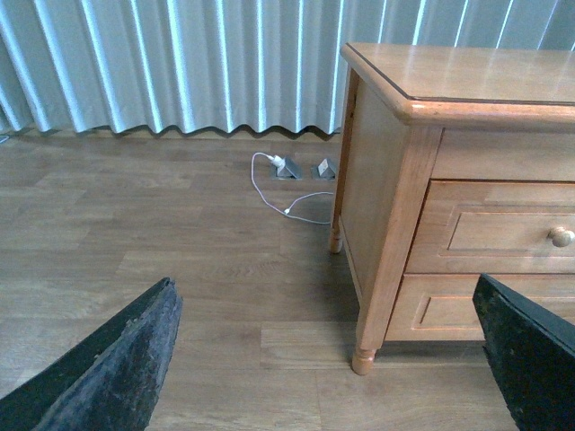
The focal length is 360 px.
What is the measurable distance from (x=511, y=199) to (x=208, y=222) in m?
0.828

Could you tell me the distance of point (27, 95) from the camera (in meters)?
1.477

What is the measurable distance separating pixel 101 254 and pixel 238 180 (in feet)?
1.793

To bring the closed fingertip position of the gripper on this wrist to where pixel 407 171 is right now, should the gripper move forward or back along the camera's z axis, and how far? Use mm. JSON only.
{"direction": "forward", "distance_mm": 306}

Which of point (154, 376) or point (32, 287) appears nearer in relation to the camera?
point (154, 376)

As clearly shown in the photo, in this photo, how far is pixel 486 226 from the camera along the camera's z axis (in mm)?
458

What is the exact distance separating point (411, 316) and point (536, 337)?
20.23 inches

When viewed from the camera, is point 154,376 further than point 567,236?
No

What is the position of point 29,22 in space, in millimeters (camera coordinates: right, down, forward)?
(-974, -747, 1343)

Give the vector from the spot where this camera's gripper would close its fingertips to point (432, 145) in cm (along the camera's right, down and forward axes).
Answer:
(14.9, -10.4, 28.7)

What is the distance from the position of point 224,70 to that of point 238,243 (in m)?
0.831

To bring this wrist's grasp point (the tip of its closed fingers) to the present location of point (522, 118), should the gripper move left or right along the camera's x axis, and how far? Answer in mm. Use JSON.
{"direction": "right", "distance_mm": 229}

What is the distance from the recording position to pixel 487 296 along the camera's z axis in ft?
0.311

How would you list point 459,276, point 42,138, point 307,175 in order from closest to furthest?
point 459,276, point 307,175, point 42,138

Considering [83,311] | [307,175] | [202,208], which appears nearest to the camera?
[83,311]

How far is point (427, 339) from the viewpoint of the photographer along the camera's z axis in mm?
591

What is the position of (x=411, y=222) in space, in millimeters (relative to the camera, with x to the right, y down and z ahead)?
(156, 2, 449)

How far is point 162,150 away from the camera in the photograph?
1.550 meters

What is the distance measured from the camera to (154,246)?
3.227 ft

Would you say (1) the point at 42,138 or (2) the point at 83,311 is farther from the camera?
(1) the point at 42,138

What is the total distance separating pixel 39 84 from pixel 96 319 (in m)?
1.237

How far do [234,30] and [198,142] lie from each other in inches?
19.56

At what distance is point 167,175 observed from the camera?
1.341 m

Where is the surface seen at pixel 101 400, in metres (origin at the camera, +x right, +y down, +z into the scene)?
(-0.036, 0.035, 0.069)

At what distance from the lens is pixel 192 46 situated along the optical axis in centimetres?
143.8

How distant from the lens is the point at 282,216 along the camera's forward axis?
1.119 meters

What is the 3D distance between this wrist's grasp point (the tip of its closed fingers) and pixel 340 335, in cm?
68.5
